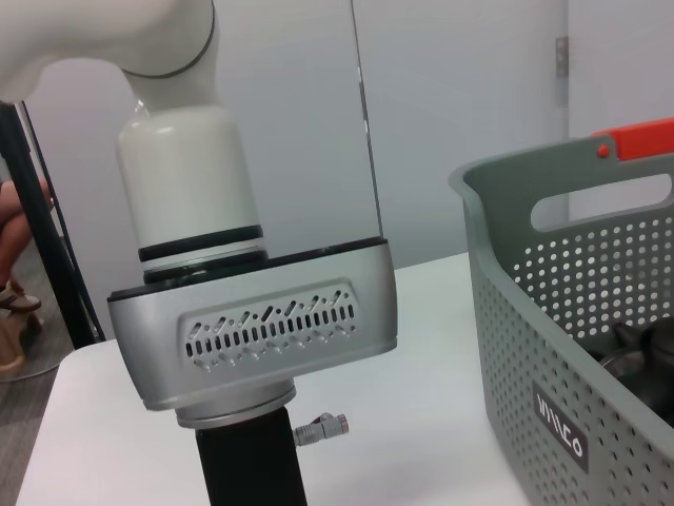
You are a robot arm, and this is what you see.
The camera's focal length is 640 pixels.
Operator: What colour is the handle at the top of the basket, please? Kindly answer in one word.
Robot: Red
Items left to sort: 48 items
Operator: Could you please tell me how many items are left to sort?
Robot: There are 48 items left to sort.
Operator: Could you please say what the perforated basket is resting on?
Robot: The perforated basket is on the white table.
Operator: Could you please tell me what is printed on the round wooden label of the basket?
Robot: The label on the basket is actually a dark rectangle with light lettering, not a round wooden one.
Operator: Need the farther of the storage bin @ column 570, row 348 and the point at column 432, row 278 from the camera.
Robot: the point at column 432, row 278
